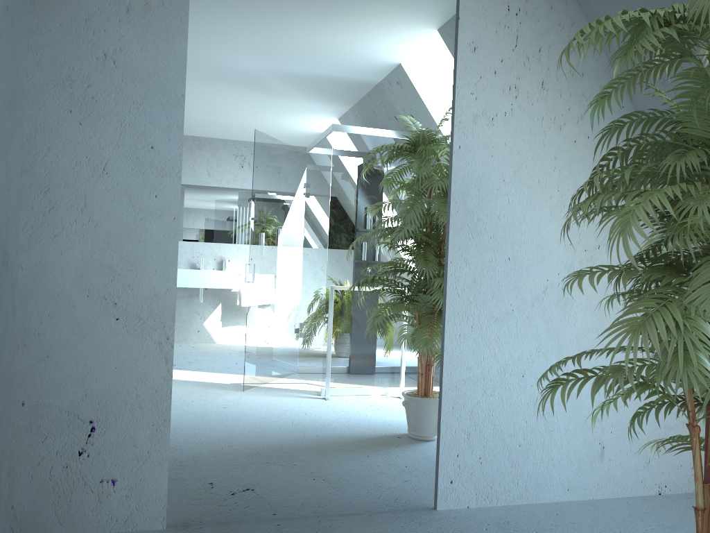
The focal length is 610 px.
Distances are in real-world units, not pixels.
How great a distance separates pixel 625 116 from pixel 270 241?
1.33 meters

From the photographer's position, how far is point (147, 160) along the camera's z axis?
227 cm

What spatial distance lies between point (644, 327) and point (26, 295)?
1975 millimetres

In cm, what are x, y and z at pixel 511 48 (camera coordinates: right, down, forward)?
(68, -94, 267)

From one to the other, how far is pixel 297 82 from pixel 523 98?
1.00 metres

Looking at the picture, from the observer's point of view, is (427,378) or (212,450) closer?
(212,450)

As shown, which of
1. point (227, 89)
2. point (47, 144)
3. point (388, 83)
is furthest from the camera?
point (388, 83)

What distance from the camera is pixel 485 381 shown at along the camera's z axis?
2658 mm

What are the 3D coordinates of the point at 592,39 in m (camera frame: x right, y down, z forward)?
(0.61, -0.59, 1.58)

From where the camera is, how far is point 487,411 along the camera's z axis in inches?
105

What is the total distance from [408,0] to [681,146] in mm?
1293

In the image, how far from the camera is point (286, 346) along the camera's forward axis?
8.00ft

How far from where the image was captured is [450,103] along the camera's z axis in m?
2.62

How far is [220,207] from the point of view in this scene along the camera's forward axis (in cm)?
236

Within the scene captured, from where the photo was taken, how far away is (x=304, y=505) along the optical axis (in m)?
2.46

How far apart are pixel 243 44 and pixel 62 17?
64cm

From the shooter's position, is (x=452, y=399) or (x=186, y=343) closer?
(x=186, y=343)

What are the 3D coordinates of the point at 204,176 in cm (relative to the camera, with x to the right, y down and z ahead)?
(-57, -34, 234)

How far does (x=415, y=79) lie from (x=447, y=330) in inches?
41.8

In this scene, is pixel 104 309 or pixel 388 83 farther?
pixel 388 83

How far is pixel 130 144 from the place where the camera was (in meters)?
2.26

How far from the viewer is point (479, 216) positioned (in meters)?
2.64

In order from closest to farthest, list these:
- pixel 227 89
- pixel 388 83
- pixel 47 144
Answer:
pixel 47 144, pixel 227 89, pixel 388 83
